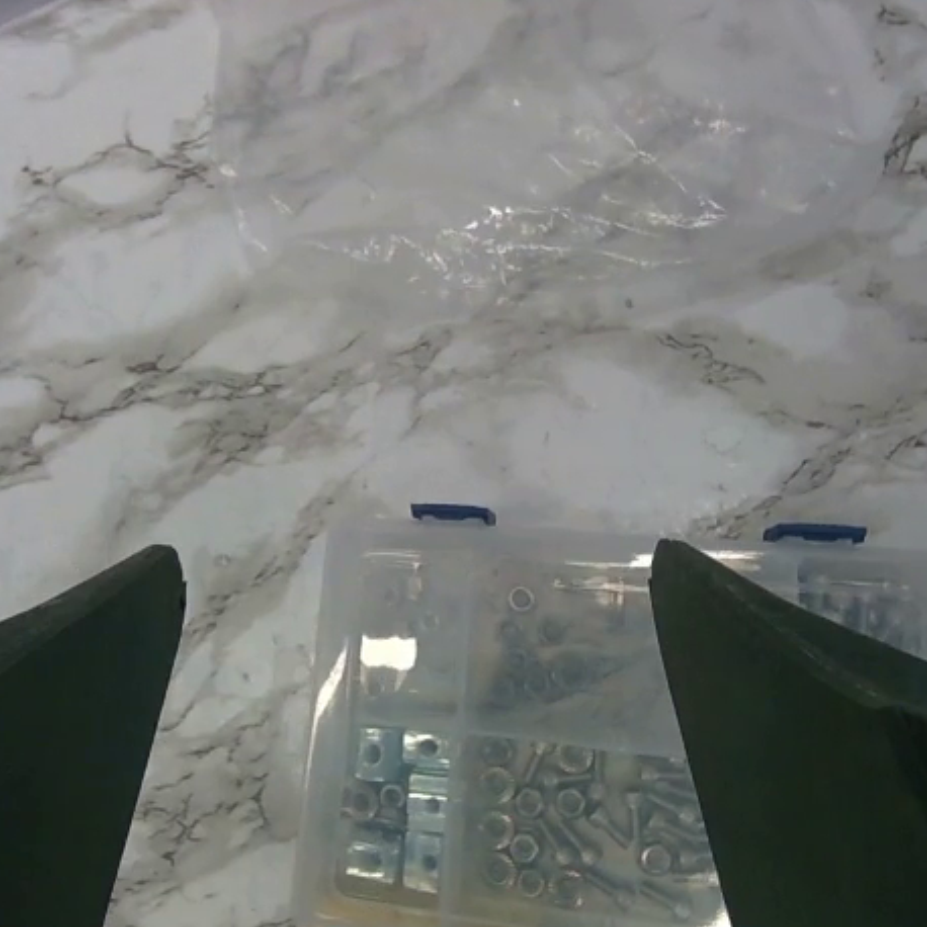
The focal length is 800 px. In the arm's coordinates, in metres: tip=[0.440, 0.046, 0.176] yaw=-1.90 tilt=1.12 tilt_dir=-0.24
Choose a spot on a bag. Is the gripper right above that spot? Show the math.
Bag: at (482, 173)
Spot straight below the gripper: (508, 608)
Offset right in the image ≈ -0.005 m
Offset up in the image ≈ 0.180 m
Image right, in the arm's axes = (cos(yaw), sin(yaw)) = (cos(-1.90), sin(-1.90)) = (-0.323, -0.946)
Image up, in the arm's axes = (-sin(yaw), cos(yaw)) = (0.946, -0.323)
Move = offset right × image right + offset up × image up = -0.005 × (-0.323, -0.946) + 0.180 × (0.946, -0.323) = (0.172, -0.053) m
Goal = tip + move = (0.440, 0.046) + (0.172, -0.053) = (0.612, -0.007) m
Distance to move = √(0.172² + (-0.053)²) = 0.180 m
Lined up (within 0.02 m)? 0.180 ≥ 0.02, so no
